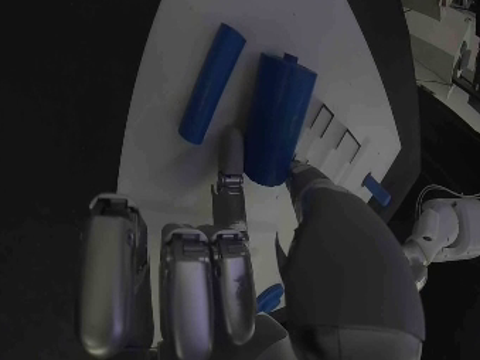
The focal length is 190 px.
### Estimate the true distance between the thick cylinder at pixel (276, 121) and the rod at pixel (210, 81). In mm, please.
About 39 mm

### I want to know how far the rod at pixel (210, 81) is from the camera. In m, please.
About 0.082 m

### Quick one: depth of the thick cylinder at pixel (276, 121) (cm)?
About 10.0 cm

